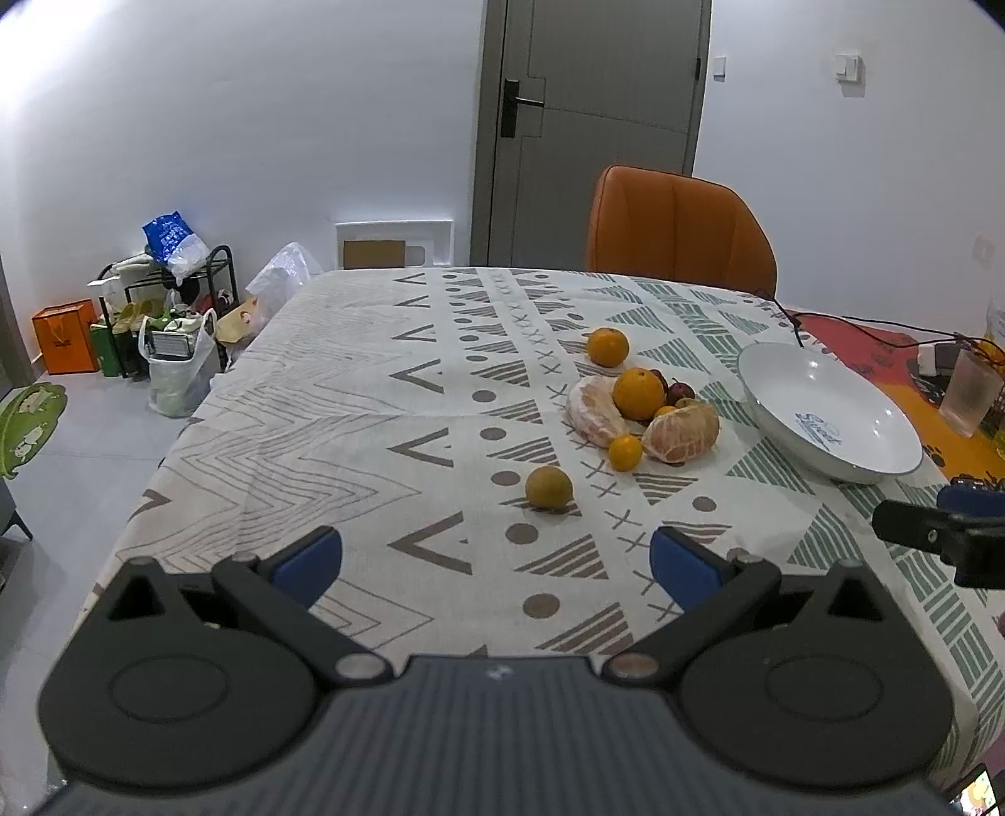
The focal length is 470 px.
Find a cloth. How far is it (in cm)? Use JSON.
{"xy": [392, 409], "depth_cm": 34.2}
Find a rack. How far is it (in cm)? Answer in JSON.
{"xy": [221, 259], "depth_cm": 157.4}
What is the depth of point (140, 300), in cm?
156.9
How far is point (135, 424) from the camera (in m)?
1.401
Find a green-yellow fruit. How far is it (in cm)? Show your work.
Pixel: (549, 488)
Edges: (525, 487), (572, 487)
Apparent size = 572 - 525 = 47 px
Actual size ≈ 2.8 cm
Distance = focal length · actual size / apparent size = 470 · 2.8 / 47 = 28.0 cm
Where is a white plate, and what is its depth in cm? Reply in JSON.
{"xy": [808, 400], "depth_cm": 39.5}
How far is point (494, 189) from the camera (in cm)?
163.1
